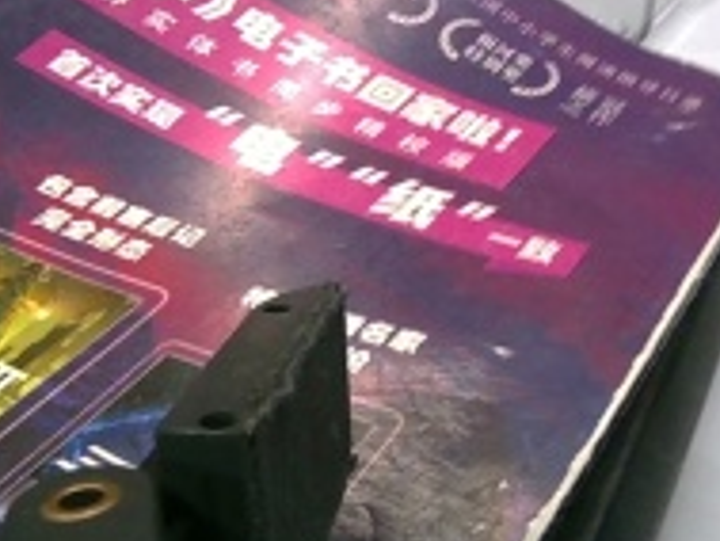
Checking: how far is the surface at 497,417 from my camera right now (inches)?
5.2 in
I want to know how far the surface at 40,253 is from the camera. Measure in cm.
17.8 cm
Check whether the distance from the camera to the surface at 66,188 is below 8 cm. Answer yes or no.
no
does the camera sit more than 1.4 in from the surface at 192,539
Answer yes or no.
yes
